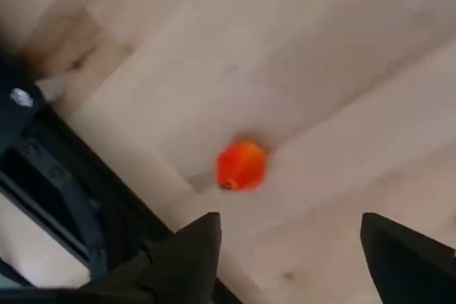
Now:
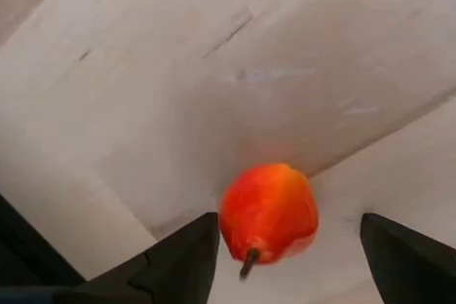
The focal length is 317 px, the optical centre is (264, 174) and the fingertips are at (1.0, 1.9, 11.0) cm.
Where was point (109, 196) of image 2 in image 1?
[163, 162]
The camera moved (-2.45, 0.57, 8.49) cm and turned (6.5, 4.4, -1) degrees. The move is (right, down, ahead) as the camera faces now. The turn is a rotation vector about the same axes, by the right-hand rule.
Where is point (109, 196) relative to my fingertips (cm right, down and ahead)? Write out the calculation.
In image 1: (163, 162)
Lens distortion: small
Without the rotation = (163, 162) rotated by (-6.5, -4.4, 1) degrees = (135, 196)
Parallax in x = 135 - 109 = 26 px
Pixels from centre = 135 - 264 = -129 px
Depth = (focal length · move right - pixels from centre · move ahead) / parallax = (317 · (-2.45) - (-129) · 8.49) / 26 = (-776.65 - (-1095.21)) / 26 = 318.56 / 26 = 12.3 cm
Right of the camera = (x - centre x) · depth / focal length = (109 - 264) · 12.3 / 317 = -6.0 cm
Down from the camera = (y - centre y) · depth / focal length = (196 - 174) · 12.3 / 317 = 0.9 cm
Offset = (right, down, depth) - fingertips = (-6.0, 0.9, 12.3) - (1.0, 1.9, 11.0) = (-7.0, -1.0, 1.3) cm
Is that point where the fingertips would close? no
